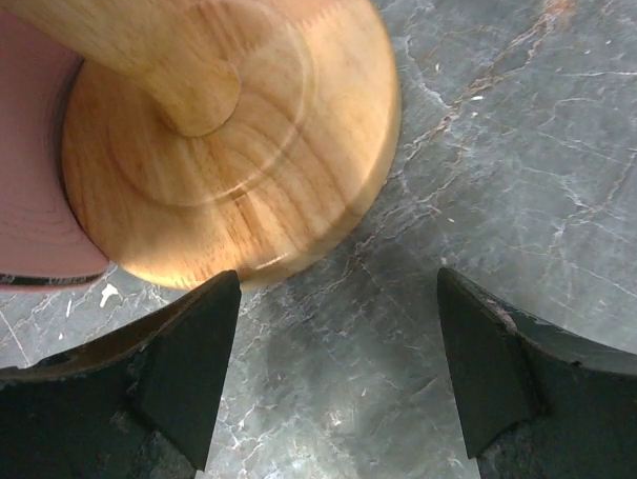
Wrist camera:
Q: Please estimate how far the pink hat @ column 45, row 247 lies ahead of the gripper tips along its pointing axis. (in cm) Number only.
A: 0.7
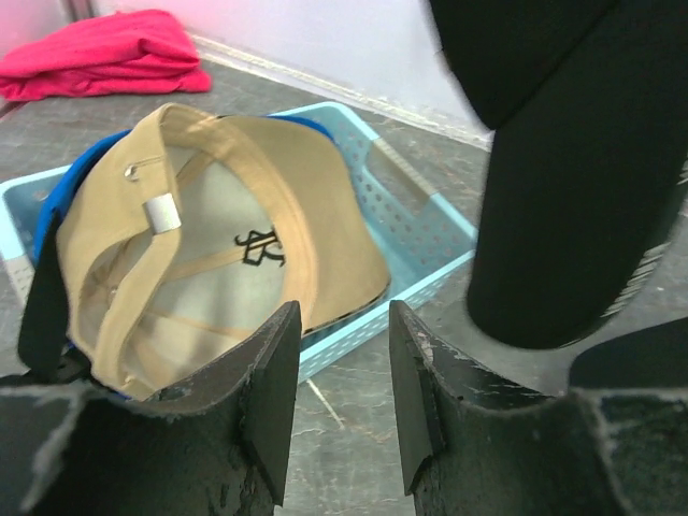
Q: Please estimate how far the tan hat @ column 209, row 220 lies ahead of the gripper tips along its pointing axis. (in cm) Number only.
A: 16.3
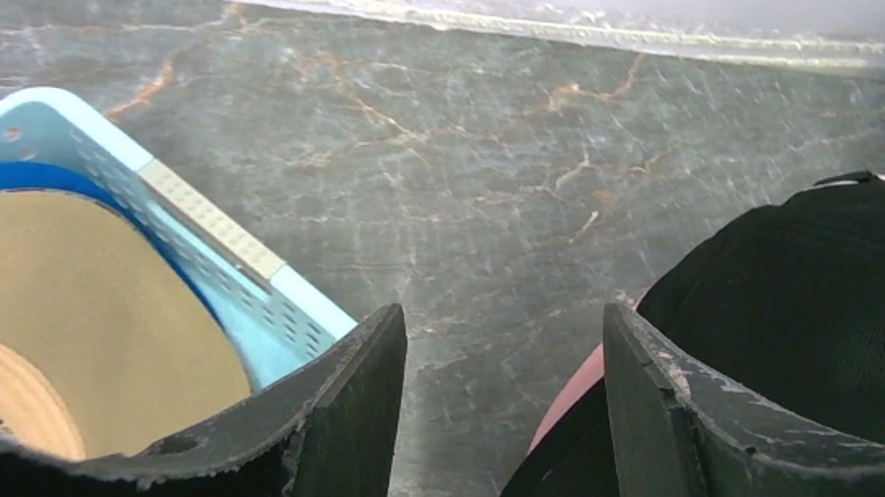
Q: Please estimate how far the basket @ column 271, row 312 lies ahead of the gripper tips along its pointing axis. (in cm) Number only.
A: 9.3
